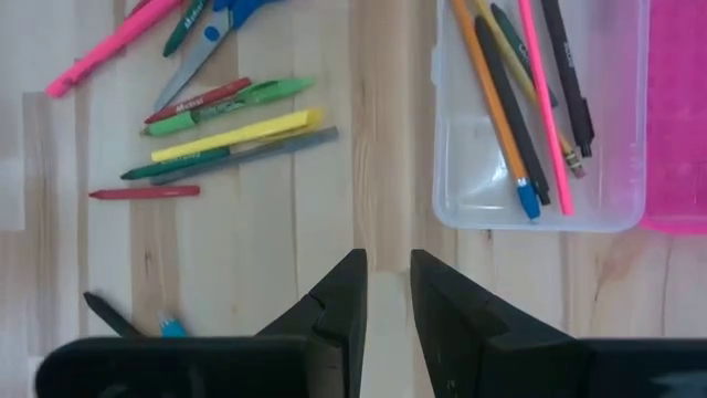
[request] fingertips to the orange pencil located at column 472, row 51, full move in tool frame pls
[reply] right 0.076 metres / up 0.067 metres / forward 0.189 metres
[request] The gripper needs to line up with the blue-handled scissors located at column 232, row 22; what side-to-side move does that take?
[reply] left 0.104 metres
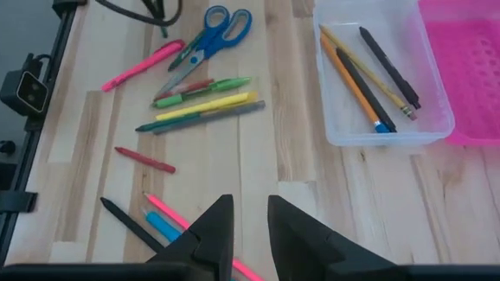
[request] fingertips to the thin pink pen located at column 174, row 47, full move in tool frame pls
[reply] left 0.085 metres / up 0.063 metres / forward 0.350 metres
[request] The gripper needs to line up with the black pen located at column 407, row 90; what side-to-side move does that take?
[reply] right 0.215 metres
